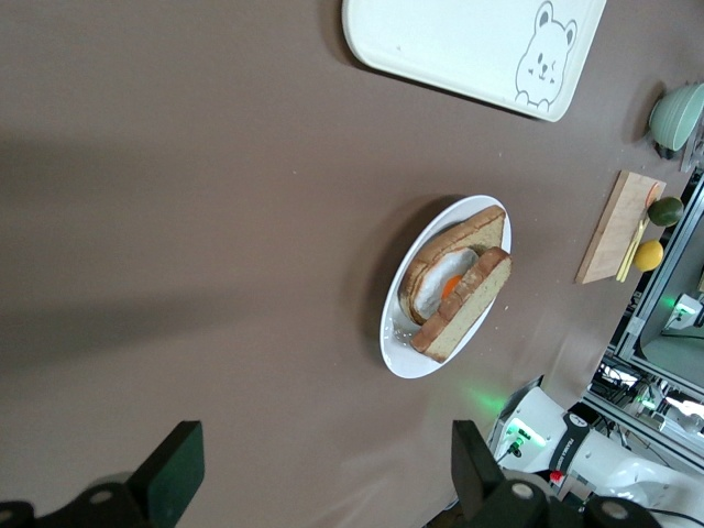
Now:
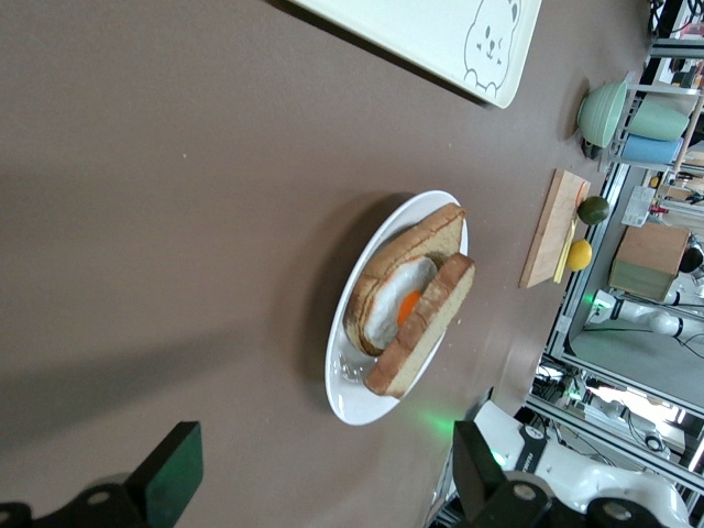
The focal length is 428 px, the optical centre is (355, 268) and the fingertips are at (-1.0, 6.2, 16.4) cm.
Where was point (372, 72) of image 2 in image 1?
[430, 103]
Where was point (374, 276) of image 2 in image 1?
[424, 261]
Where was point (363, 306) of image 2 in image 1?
[414, 284]
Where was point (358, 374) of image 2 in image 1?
[406, 337]
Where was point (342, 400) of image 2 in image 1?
[392, 357]
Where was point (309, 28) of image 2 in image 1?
[379, 78]
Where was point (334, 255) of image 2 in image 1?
[394, 243]
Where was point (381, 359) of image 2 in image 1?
[424, 326]
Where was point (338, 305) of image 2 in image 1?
[392, 281]
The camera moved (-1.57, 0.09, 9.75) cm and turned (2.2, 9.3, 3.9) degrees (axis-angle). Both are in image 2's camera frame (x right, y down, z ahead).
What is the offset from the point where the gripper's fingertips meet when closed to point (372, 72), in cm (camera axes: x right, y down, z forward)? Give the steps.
Same point in image 1: (430, 103)
Lens distortion: small
Corrected for the turn = (430, 103) rotated by (-2.2, -9.3, -3.9) degrees = (349, 121)
Shift in y = 121 - 72 = 49 px
Pixels from centre = 121 - 268 = -147 px
Depth = (focal length * move down - pixels from centre * move ahead) / shift = (428 * 0.09 - (-147) * 9.75) / 49 = (38.52 - (-1433.25)) / 49 = 1471.77 / 49 = 30.0 cm
Right of the camera ≈ 1.2 cm
Down from the camera ≈ -13.9 cm
Offset = (right, down, depth) - fingertips = (1.2, -13.9, 30.0) - (-1.0, 6.2, 16.4) = (2.2, -20.1, 13.6) cm
If I closed now, would that point be between the fingertips? no
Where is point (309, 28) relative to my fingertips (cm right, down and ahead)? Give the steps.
Same point in image 1: (379, 78)
Lens distortion: small
Corrected for the turn = (379, 78) rotated by (-2.2, -9.3, -3.9) degrees = (297, 97)
Shift in y = 97 - 28 = 69 px
Pixels from centre = 97 - 268 = -171 px
Depth = (focal length * move down - pixels from centre * move ahead) / shift = (428 * 0.09 - (-171) * 9.75) / 69 = (38.52 - (-1667.25)) / 69 = 1705.77 / 69 = 24.7 cm
Right of the camera ≈ -2.7 cm
Down from the camera ≈ -14.0 cm
Offset = (right, down, depth) - fingertips = (-2.7, -14.0, 24.7) - (-1.0, 6.2, 16.4) = (-1.7, -20.2, 8.3) cm
If I closed now, would that point be between the fingertips? no
